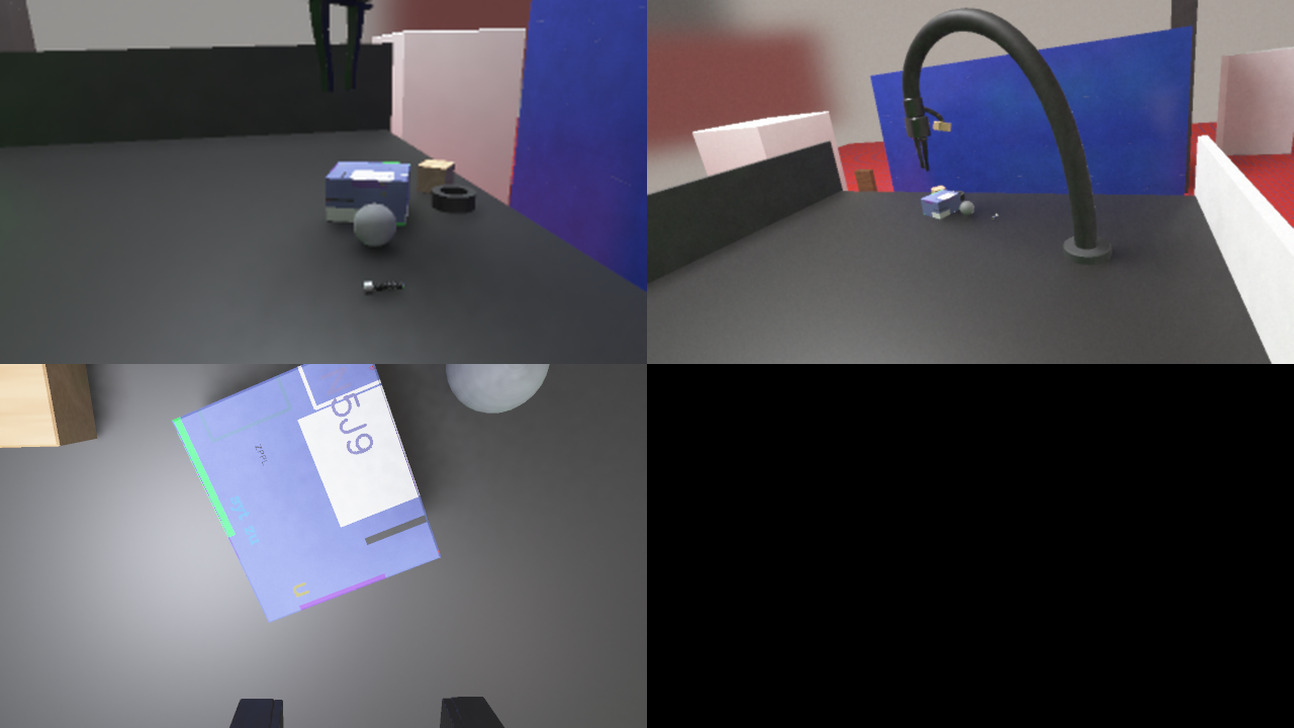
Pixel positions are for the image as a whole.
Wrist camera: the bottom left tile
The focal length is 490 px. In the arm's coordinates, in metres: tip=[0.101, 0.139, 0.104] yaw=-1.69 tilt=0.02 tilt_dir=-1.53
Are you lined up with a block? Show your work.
Block: at (45, 406)
Going straight down, the gripper lands at: (338, 576)
Gap right in the picture ≈ -0.108 m
Gap up in the picture ≈ 0.064 m
Picture right, in the arm's axes = (cos(yaw), sin(yaw)) = (cos(-1.69), sin(-1.69)) = (-0.119, -0.993)
Picture up, in the arm's axes = (-sin(yaw), cos(yaw)) = (0.993, -0.119)
Move = gap right × picture right + gap up × picture up = -0.108 × (-0.119, -0.993) + 0.064 × (0.993, -0.119) = (0.076, 0.100) m
Goal = tip + move = (0.101, 0.139) + (0.076, 0.100) = (0.177, 0.239) m
Length of the move = √(0.076² + 0.100²) = 0.126 m
Lined up (within 0.02 m)? 0.126 ≥ 0.02, so no
